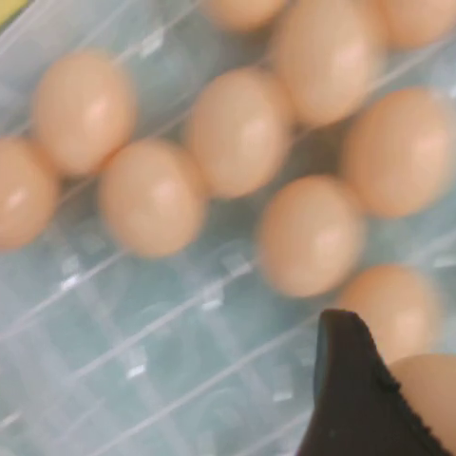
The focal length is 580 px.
Prompt: Judging by the image, how wide do you think the egg at (84, 104) is?
Options: 50 mm | 96 mm
Response: 50 mm

Prompt: From the camera, how far is the egg at (84, 104)?
Options: 436 mm | 253 mm
Response: 253 mm

